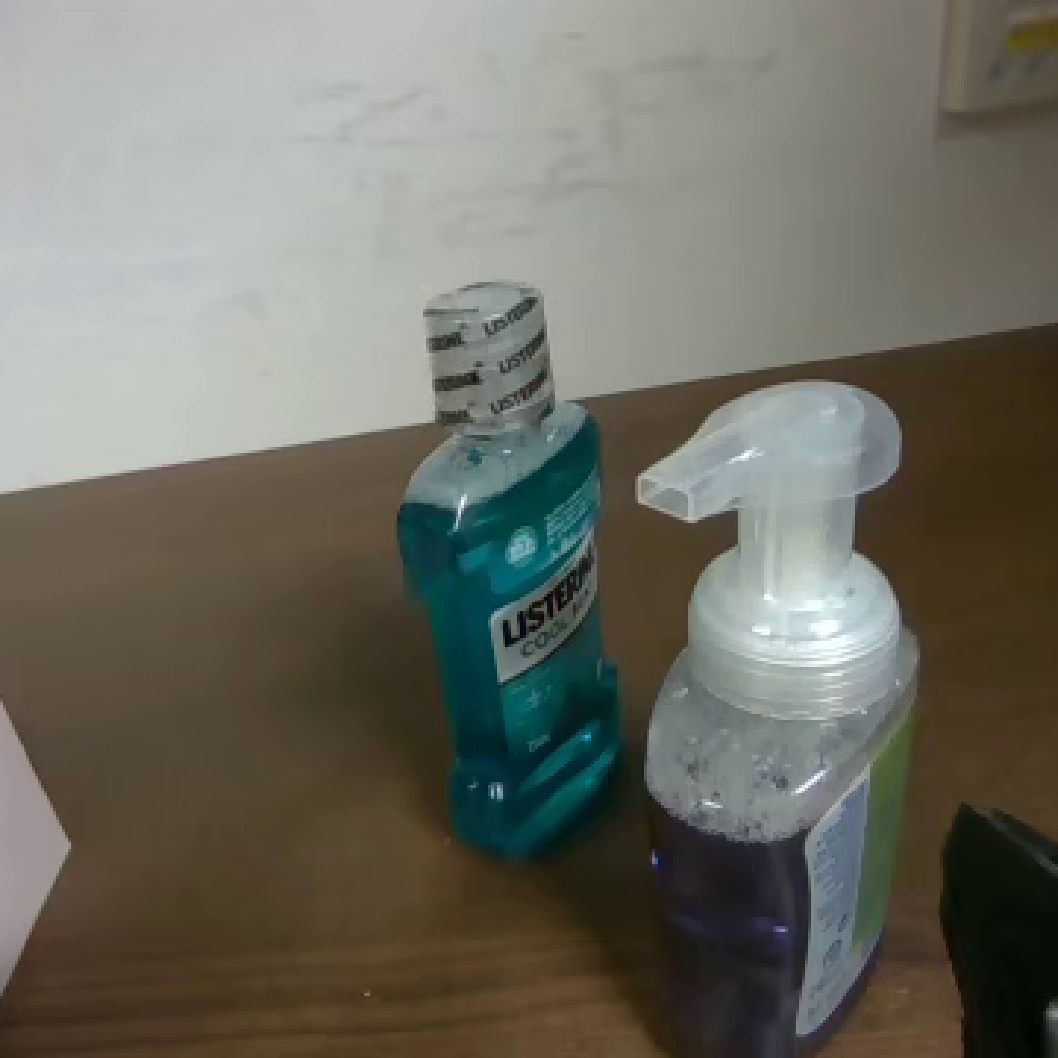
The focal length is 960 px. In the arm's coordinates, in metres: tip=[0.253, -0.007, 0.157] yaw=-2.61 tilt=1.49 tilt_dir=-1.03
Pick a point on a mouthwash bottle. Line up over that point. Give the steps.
Mouthwash bottle: pixel (495, 524)
Going straight down, the gripper lands: below the picture
Gap right in the picture ≈ 0.015 m
Gap up in the picture ≈ 0.154 m
Picture right, in the arm's axes = (cos(yaw), sin(yaw)) = (cos(-2.61), sin(-2.61)) = (-0.862, -0.507)
Picture up, in the arm's axes = (-sin(yaw), cos(yaw)) = (0.507, -0.862)
Move = gap right · picture right + gap up · picture up = 0.015 · (-0.862, -0.507) + 0.154 · (0.507, -0.862) = (0.065, -0.140) m
Goal = tip + move = (0.253, -0.007) + (0.065, -0.140) = (0.318, -0.147) m
Length of the move = √(0.065² + (-0.140)²) = 0.154 m
Lined up to begin with (within 0.02 m)? 0.154 ≥ 0.02, so no
